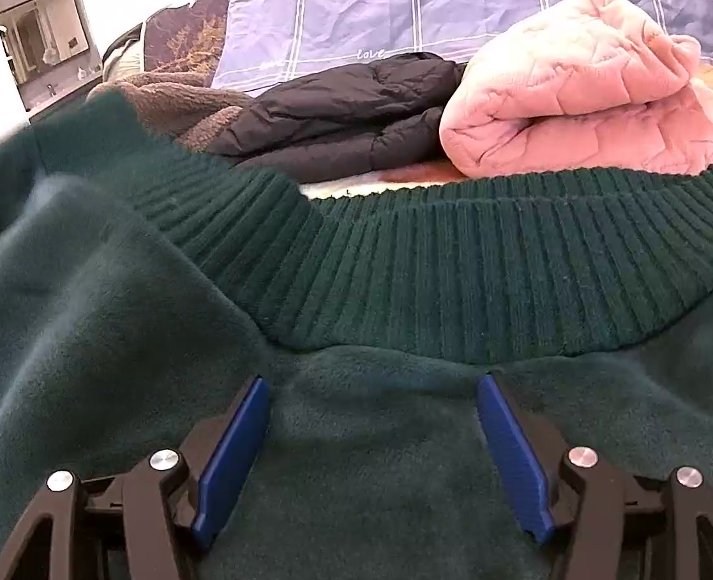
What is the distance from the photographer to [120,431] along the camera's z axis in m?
0.10

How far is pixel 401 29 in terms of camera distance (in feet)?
2.55

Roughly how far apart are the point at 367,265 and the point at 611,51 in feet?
0.70

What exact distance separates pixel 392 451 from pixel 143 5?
177.7 centimetres

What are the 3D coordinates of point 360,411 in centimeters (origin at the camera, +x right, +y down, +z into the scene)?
(0.1, 3.5, 10.9)

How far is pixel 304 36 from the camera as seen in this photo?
0.85m

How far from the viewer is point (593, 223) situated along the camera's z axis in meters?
0.13

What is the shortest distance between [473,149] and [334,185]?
4.29 inches

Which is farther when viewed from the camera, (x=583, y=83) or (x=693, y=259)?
(x=583, y=83)

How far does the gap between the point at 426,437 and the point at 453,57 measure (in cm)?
88.1

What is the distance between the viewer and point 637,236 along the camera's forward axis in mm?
123

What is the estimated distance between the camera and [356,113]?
0.29 meters

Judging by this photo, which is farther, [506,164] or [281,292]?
[506,164]

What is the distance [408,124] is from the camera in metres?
0.27

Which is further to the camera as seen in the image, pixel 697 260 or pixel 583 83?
pixel 583 83

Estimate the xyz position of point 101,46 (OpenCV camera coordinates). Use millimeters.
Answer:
(-1217, -1126, 1279)

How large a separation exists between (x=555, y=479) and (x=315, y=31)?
105.4cm

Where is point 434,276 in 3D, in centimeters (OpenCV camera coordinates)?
(2.8, -0.5, 14.0)

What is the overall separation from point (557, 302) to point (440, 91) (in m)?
0.22

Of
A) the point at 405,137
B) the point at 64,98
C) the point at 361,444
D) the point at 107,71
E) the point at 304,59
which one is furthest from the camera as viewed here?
the point at 64,98

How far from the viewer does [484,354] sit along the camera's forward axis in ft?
0.40

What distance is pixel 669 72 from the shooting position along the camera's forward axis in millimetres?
161

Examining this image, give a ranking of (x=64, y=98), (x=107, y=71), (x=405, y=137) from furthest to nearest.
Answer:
(x=64, y=98)
(x=107, y=71)
(x=405, y=137)
